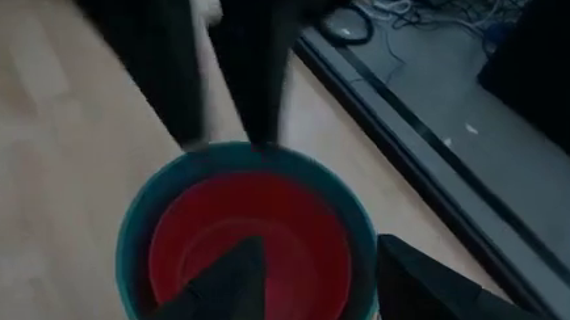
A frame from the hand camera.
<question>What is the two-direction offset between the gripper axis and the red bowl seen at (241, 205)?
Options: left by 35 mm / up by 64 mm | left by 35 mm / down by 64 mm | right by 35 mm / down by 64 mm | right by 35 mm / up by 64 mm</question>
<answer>left by 35 mm / down by 64 mm</answer>
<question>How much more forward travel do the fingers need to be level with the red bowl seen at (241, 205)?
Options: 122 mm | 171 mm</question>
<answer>171 mm</answer>
